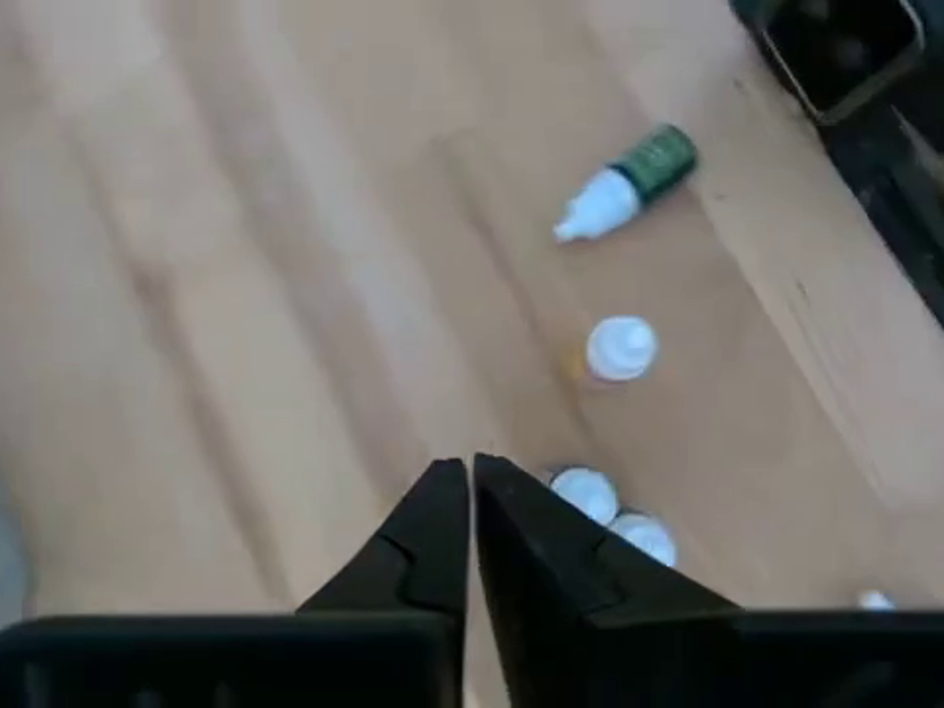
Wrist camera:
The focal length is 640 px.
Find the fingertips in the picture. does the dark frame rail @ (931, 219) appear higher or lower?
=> higher
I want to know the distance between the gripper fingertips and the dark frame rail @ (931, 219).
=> 7.7 inches
